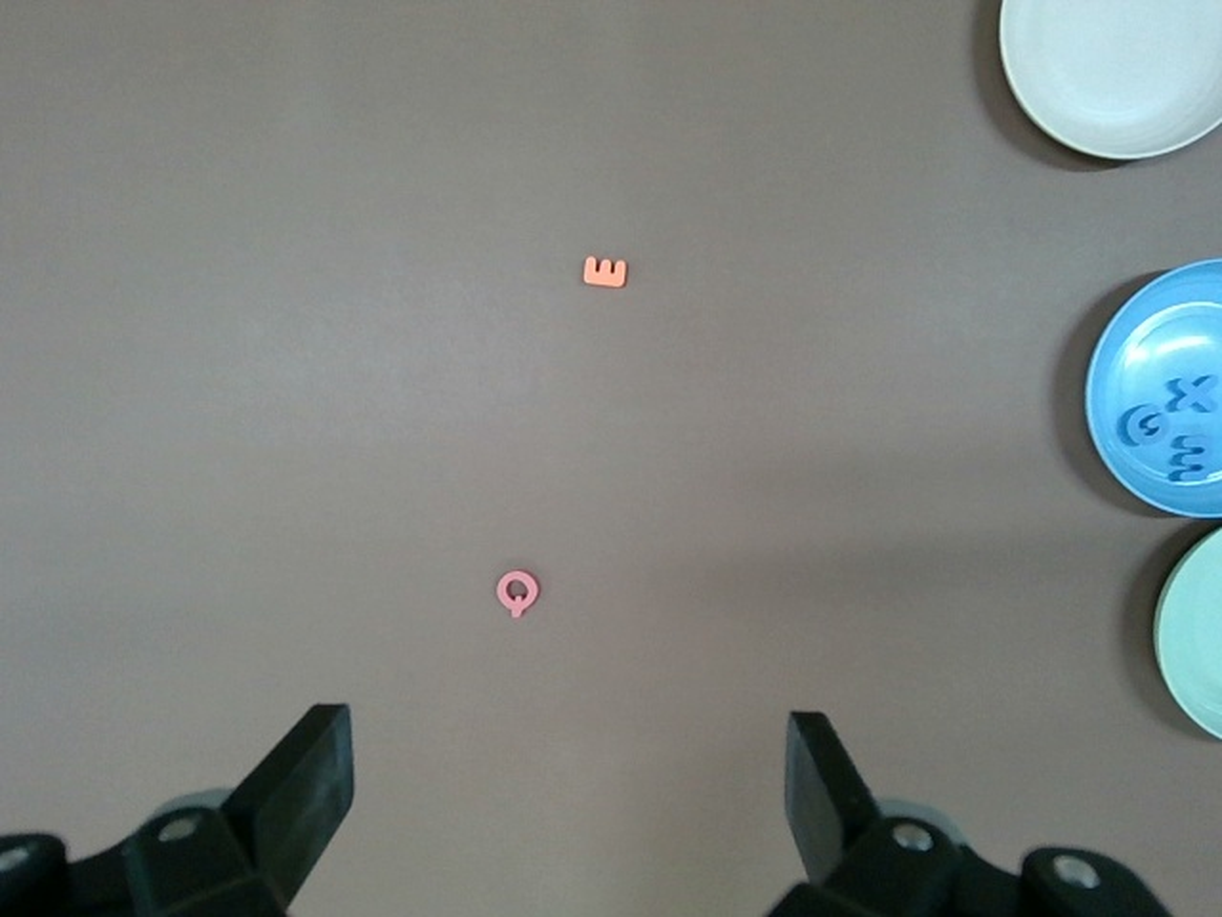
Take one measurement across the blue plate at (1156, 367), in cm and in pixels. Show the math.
True size ≈ 17.3 cm
Edge pixels: (1154, 281), (1154, 505)
Size in pixels = 505 - 281 = 224 px
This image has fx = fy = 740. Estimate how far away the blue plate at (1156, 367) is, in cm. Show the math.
Distance = focal length * true size / size in pixels = 740 * 17.3 / 224 = 57.2 cm
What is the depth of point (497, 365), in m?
0.60
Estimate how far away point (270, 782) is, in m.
0.12
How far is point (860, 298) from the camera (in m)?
0.59
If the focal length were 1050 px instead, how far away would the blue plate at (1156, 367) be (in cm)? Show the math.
Distance = focal length * true size / size in pixels = 1050 * 17.3 / 224 = 81.1 cm
